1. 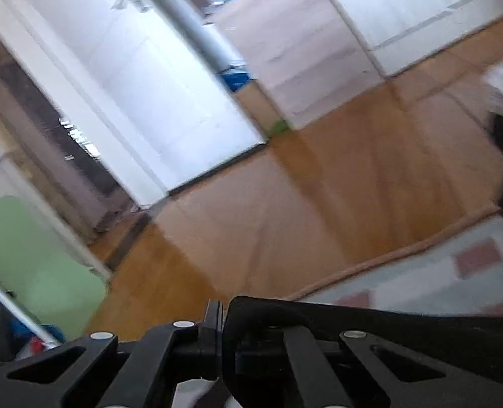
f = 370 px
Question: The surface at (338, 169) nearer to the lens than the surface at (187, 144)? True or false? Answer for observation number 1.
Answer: True

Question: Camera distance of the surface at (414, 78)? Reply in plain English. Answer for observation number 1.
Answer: It's about 1.17 m away.

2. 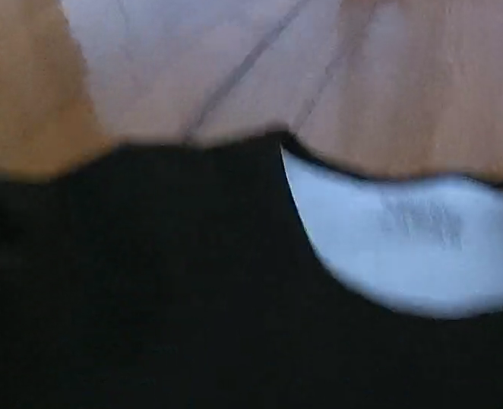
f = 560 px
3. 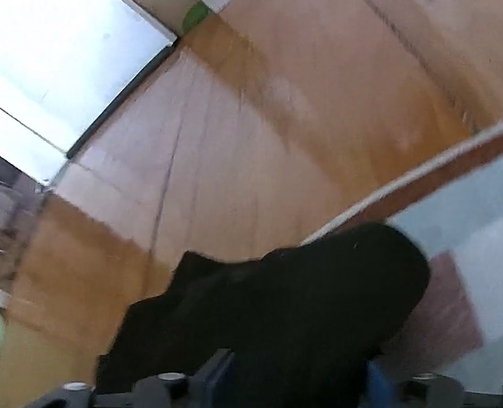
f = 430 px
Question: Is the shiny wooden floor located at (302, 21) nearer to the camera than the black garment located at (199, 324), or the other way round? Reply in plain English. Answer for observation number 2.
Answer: I'd say the black garment.

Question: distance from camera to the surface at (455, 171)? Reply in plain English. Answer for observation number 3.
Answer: About 0.23 m from the camera.

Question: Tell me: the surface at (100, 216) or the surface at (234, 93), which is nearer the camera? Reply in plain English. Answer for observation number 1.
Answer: The surface at (234, 93), it seems.

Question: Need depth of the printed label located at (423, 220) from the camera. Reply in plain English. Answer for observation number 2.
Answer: 0.30 m or so.

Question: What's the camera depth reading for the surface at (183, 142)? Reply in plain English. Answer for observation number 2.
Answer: That's 0.37 m.

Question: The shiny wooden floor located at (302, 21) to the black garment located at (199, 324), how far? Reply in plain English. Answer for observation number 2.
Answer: I'd say 0.37 m.

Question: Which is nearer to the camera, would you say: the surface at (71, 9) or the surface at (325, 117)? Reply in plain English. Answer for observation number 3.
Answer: The surface at (325, 117).

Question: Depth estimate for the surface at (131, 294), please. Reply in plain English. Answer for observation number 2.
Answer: The surface at (131, 294) sits about 0.27 m away.

